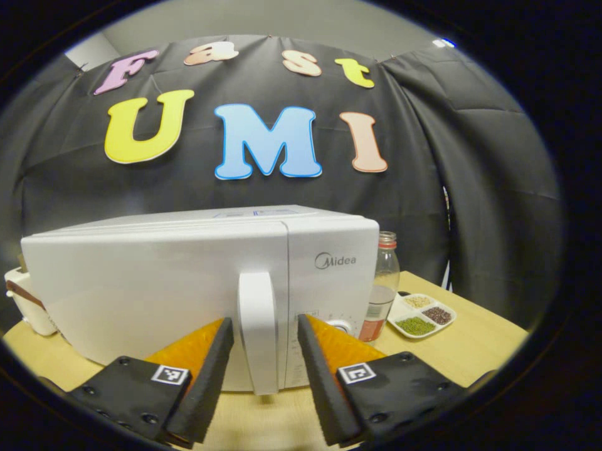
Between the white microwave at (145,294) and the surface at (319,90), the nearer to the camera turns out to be the white microwave at (145,294).
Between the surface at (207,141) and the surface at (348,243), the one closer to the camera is the surface at (348,243).
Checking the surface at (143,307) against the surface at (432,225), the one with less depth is the surface at (143,307).
